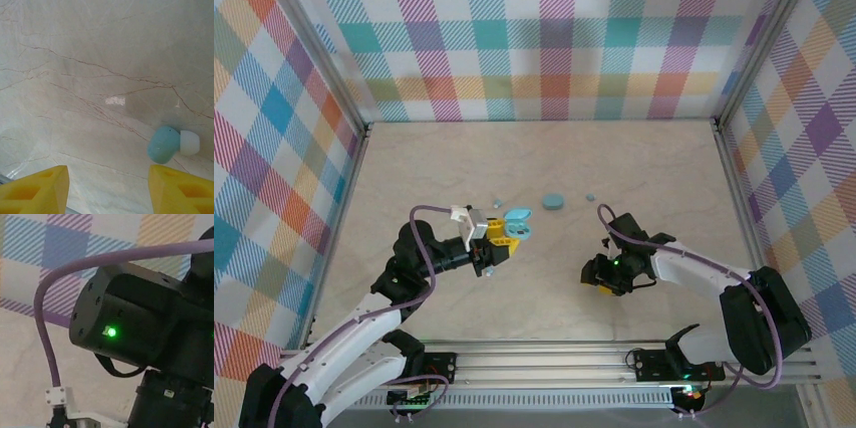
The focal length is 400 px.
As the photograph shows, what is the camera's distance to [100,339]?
286 millimetres

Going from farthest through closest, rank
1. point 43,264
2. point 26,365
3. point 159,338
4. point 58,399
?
point 43,264, point 26,365, point 58,399, point 159,338

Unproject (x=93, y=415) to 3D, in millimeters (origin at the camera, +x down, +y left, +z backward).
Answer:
(80, 12, -337)

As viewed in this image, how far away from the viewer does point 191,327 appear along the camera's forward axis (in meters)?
0.32

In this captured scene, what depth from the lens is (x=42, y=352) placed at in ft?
2.15

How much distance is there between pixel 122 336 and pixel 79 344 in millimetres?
32

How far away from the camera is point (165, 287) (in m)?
0.30

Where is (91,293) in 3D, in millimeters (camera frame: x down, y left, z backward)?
(-20, 12, -305)

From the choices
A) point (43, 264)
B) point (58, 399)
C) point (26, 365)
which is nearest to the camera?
point (58, 399)

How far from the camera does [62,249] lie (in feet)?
2.59

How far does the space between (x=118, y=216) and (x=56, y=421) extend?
49.3 cm

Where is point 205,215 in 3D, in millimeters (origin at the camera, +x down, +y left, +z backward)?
(-172, -159, -708)

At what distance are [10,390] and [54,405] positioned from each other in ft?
0.72

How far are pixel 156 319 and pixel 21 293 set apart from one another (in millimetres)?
592

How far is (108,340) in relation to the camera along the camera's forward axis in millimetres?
288

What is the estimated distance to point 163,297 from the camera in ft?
0.97

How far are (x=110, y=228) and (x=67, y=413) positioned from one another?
1.586 feet

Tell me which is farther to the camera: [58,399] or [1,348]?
[1,348]

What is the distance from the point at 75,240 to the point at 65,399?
1.621ft

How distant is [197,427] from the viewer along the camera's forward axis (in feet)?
1.05

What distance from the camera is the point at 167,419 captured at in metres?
0.31

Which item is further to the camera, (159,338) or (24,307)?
(24,307)

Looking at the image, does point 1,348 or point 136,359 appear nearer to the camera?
point 136,359
